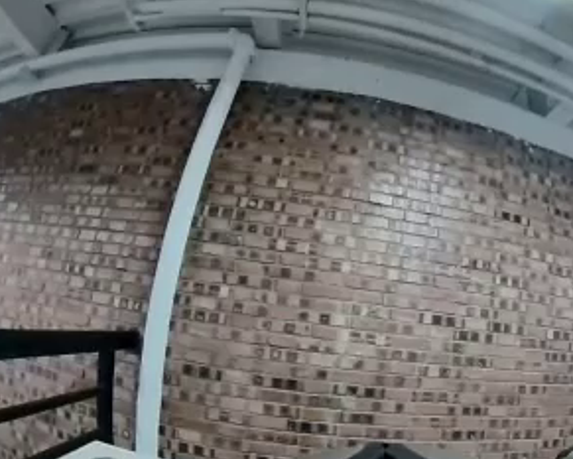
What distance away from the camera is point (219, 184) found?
1.53 meters

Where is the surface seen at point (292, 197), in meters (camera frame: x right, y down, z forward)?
(0.026, -0.149, 1.460)

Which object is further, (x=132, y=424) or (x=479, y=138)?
(x=479, y=138)

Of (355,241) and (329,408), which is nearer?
(329,408)

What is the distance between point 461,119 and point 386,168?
586mm

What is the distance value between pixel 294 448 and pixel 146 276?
1.03 m

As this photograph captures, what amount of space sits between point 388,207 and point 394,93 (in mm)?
706

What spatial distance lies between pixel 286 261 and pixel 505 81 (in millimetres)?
1833

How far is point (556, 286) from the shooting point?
113.3cm

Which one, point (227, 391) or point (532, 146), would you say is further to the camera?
point (532, 146)

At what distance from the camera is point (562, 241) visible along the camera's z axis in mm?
1210

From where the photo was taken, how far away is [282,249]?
138.4 cm

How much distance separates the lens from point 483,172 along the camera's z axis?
1397 mm

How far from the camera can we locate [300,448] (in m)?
1.09

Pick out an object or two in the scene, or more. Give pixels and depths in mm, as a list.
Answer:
- brick wall [444, 333]: 1154 mm

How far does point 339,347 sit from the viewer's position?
1.21 meters

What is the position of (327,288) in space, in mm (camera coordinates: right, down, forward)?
(176, 258, 1299)

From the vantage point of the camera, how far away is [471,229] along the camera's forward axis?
1.30 meters
